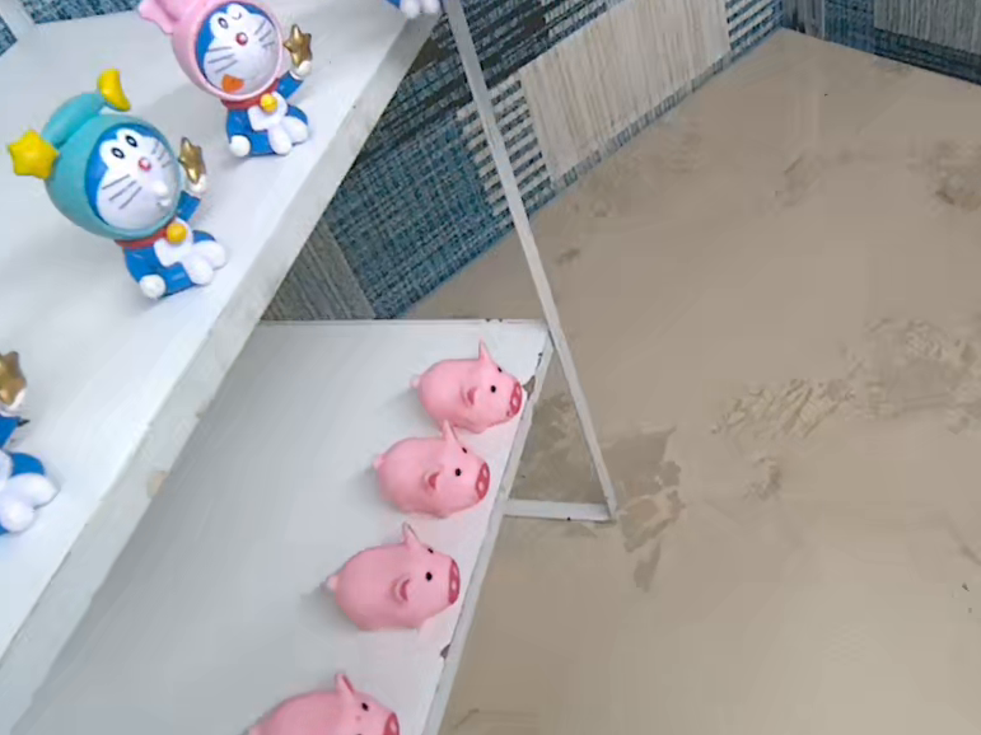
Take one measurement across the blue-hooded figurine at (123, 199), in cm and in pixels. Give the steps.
Real span ≈ 2.6 cm
Edges: (92, 232), (171, 149)
Span in the image = √((171 - 92)² + (232 - 149)²) = 115 px
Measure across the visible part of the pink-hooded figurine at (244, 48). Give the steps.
Real span ≈ 2.8 cm
Edges: (194, 82), (279, 25)
Span in the image = √((279 - 194)² + (82 - 25)²) = 102 px
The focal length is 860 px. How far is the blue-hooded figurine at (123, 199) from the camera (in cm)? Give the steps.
Depth = focal length × real span / span in the image = 860 × 2.6 / 115 = 19.4 cm
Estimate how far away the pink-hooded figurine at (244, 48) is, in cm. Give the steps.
Depth = focal length × real span / span in the image = 860 × 2.8 / 102 = 23.6 cm
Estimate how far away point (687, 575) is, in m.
0.525
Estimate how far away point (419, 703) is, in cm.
32.5
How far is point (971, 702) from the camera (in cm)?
44.4
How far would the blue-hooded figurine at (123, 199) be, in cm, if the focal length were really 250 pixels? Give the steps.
Depth = focal length × real span / span in the image = 250 × 2.6 / 115 = 5.7 cm
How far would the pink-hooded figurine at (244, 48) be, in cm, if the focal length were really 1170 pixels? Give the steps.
Depth = focal length × real span / span in the image = 1170 × 2.8 / 102 = 32.1 cm
